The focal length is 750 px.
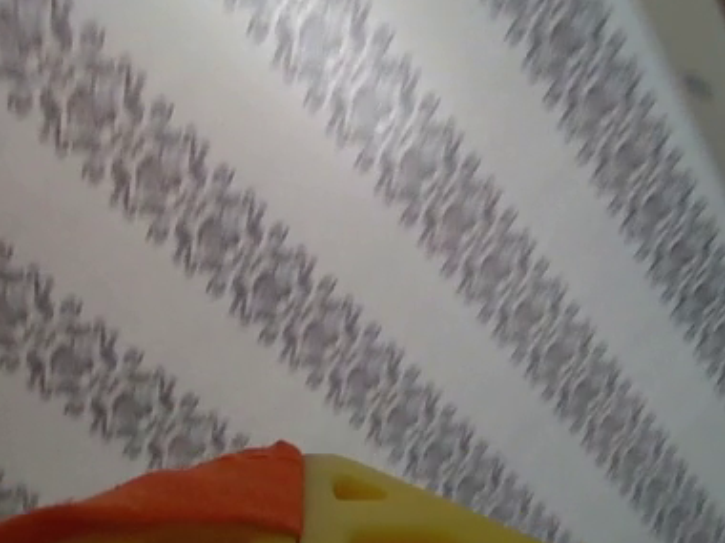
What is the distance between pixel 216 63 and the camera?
44.6 cm

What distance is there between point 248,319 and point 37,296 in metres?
0.15

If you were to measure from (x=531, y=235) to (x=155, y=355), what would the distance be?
0.983 feet

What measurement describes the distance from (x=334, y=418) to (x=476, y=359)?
0.415 ft

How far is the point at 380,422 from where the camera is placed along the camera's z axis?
2.076 feet

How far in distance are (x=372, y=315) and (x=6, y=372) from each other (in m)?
0.26

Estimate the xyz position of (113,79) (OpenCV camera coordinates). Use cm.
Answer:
(-14.8, -11.4, 42.7)

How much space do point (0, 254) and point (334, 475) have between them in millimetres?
429

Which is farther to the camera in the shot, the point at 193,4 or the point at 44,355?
the point at 44,355

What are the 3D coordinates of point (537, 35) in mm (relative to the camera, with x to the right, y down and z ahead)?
(120, -164, 519)

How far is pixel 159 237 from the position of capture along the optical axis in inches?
19.09

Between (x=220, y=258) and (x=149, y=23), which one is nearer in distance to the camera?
(x=149, y=23)

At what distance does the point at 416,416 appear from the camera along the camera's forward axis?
645 mm

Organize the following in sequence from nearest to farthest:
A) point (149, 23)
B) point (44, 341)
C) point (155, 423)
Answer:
point (149, 23) < point (44, 341) < point (155, 423)

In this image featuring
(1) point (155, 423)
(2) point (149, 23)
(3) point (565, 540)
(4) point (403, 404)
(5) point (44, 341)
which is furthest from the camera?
(3) point (565, 540)

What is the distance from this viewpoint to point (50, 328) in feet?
1.60

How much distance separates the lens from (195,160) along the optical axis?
47.0cm

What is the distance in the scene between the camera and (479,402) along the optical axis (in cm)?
66.3

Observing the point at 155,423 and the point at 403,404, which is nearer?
the point at 155,423

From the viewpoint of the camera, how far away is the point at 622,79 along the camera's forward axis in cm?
56.2

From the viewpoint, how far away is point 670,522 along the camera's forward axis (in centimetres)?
84.6

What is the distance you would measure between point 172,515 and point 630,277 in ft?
2.08

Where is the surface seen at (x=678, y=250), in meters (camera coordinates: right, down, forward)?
(0.267, -0.019, 0.664)
